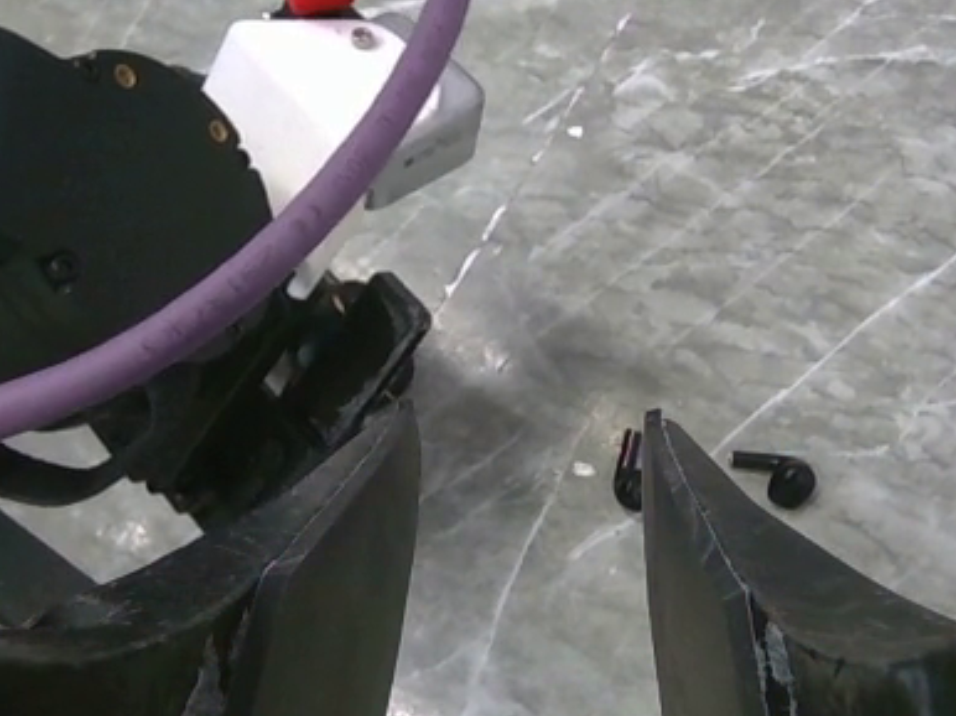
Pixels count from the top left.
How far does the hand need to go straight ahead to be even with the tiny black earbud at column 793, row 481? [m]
0.094
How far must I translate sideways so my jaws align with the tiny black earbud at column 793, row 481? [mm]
right: 86
